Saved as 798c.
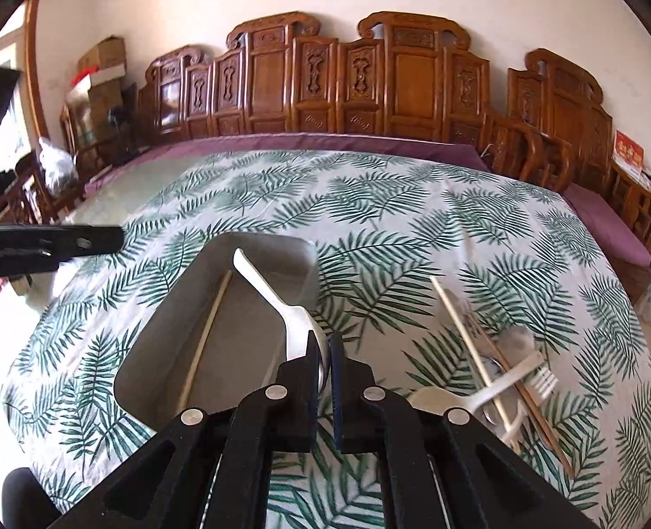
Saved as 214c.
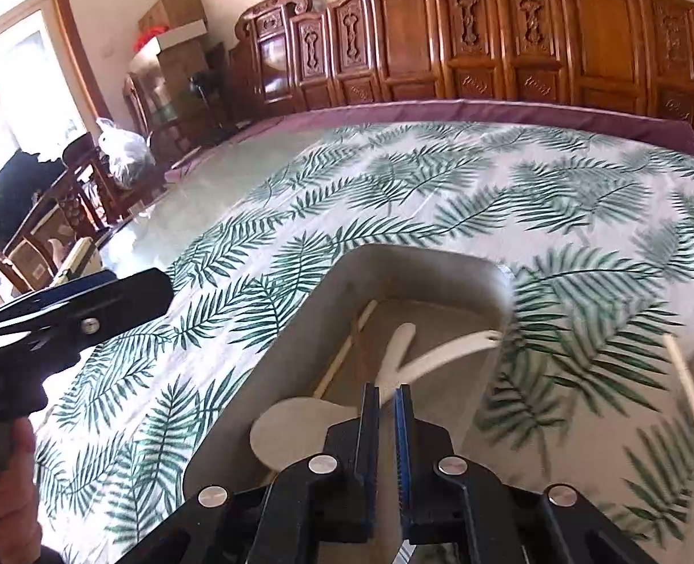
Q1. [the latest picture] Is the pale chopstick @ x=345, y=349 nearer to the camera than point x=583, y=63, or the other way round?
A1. The pale chopstick @ x=345, y=349

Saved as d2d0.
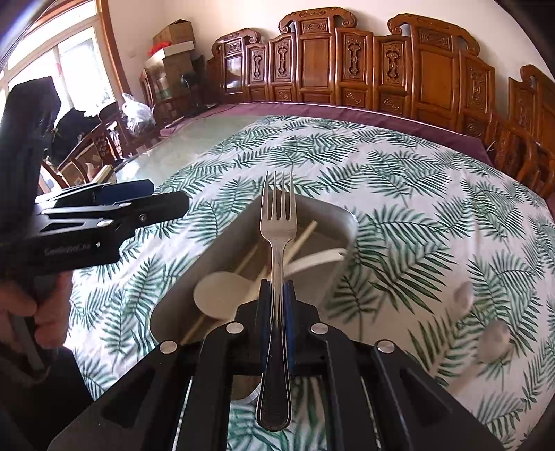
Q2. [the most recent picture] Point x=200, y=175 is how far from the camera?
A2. 431 mm

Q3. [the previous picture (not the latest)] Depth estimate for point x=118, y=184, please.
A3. 1471 mm

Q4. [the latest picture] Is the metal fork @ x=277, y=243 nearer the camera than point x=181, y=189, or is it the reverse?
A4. The metal fork @ x=277, y=243

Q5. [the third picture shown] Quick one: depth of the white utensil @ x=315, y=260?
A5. 213 mm

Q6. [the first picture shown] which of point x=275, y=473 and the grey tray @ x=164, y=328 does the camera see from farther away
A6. The grey tray @ x=164, y=328

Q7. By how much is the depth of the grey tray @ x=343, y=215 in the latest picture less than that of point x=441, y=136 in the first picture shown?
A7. 824 mm

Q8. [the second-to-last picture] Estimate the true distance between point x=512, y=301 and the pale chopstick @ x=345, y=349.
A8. 124 mm

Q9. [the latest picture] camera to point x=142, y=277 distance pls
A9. 260 mm

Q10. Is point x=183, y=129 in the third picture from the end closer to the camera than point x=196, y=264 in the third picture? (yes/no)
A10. No

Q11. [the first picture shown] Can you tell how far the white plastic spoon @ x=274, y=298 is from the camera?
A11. 164 mm

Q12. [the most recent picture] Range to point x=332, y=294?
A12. 206 mm

